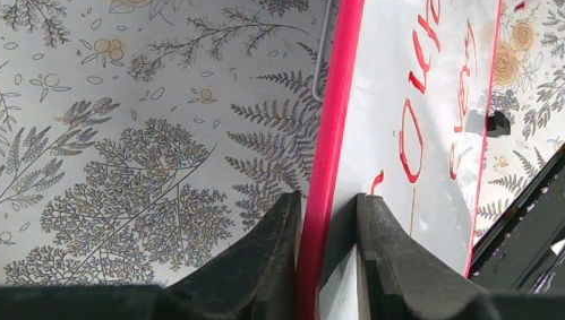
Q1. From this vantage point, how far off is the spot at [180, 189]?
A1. 33.9 centimeters

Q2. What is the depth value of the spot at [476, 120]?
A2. 33.5 centimeters

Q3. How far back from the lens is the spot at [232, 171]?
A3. 35.1 centimeters

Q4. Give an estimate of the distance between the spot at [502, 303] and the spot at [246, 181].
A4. 32.1 centimeters

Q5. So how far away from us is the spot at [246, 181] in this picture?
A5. 35.3 centimeters

